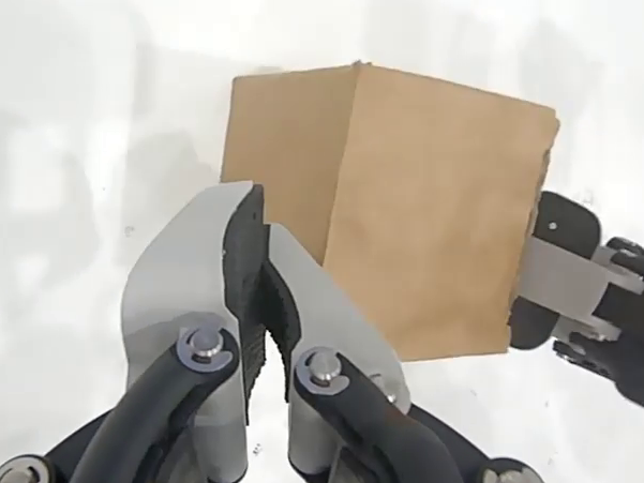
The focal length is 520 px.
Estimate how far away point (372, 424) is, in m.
0.08
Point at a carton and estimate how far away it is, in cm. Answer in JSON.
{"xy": [421, 210], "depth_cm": 14.6}
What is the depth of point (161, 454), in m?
0.07
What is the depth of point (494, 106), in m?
0.15
